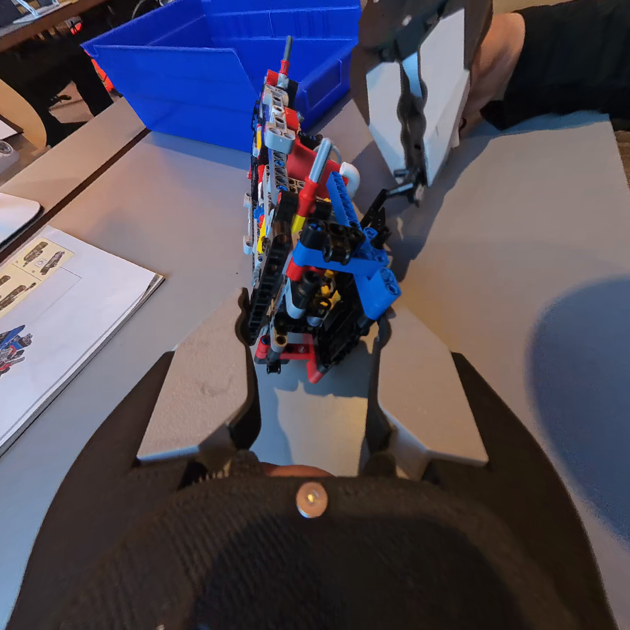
What's the z-distance of the blue bin at column 191, row 78 from the camera in inches? -> 11.0 inches
Out of the plain grey table at column 511, row 238 and the open instruction booklet at column 68, row 306, which one is the farther away? -> the open instruction booklet
At what distance from the camera does point column 218, row 18 appear in inches? -> 16.4 inches
